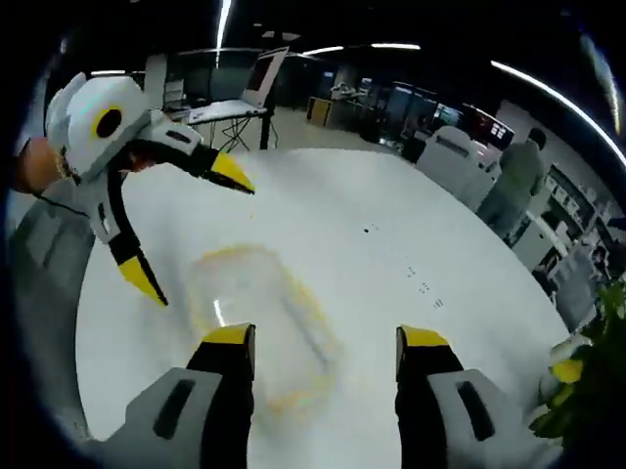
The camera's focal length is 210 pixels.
The container located at (245, 287) sits twenty-seven centimetres from the camera.
From where the picture was taken, the white table located at (392, 225) is about forty-seven centimetres away.
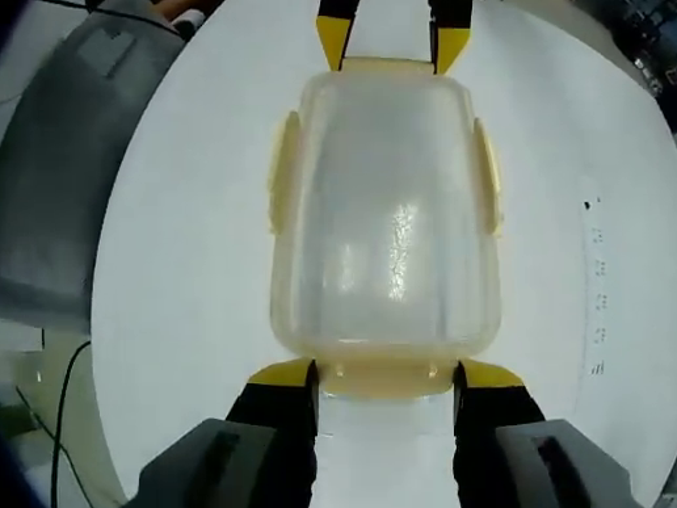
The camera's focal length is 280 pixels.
The spot at (505, 16) sits thirty-two centimetres from the camera.
From where the picture was taken, the spot at (159, 317) is about twenty-three centimetres away.
